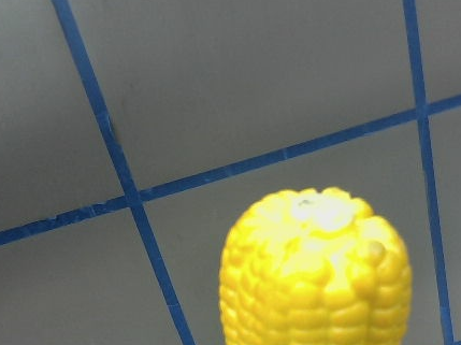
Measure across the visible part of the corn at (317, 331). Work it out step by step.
Real size ≈ 4.6 cm
Opposite edges: (224, 331), (404, 331)
Size in the image = 404 - 224 = 180 px
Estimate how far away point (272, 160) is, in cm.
38.7
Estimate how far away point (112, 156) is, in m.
0.36
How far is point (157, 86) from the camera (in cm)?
35.1
